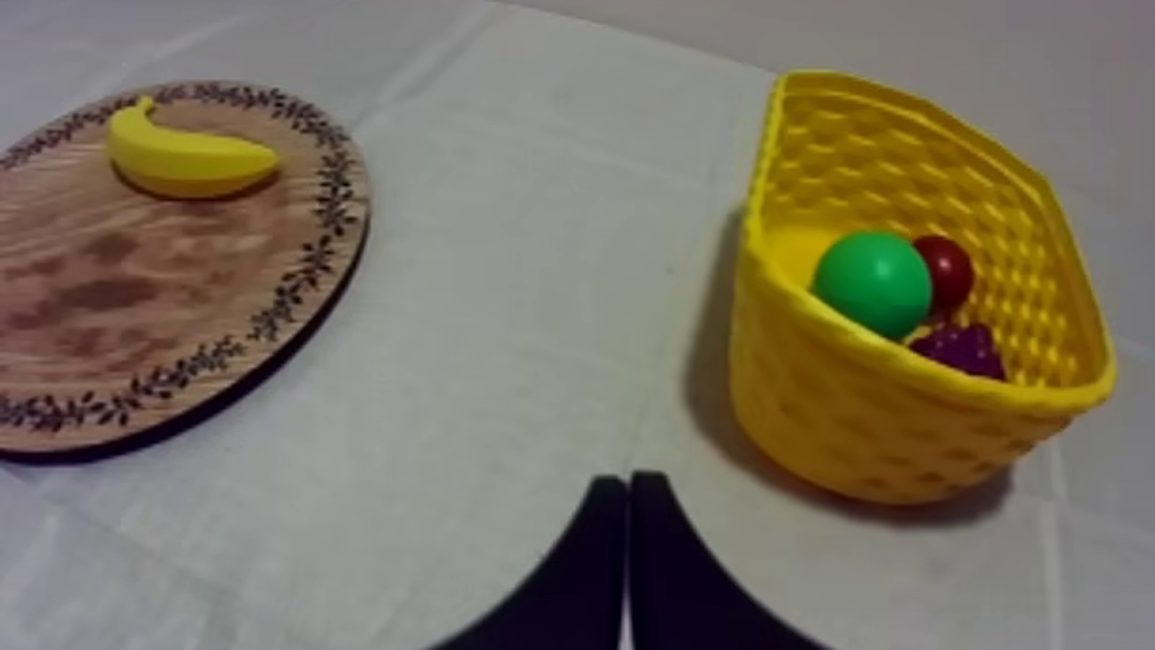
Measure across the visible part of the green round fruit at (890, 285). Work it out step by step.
True span ≈ 6.2 cm
Endpoints: (827, 252), (929, 306)
Apparent span = sqrt((929 - 827)^2 + (306 - 252)^2) = 115 px
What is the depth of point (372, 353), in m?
0.320
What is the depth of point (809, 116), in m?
0.389
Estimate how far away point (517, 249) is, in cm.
38.8
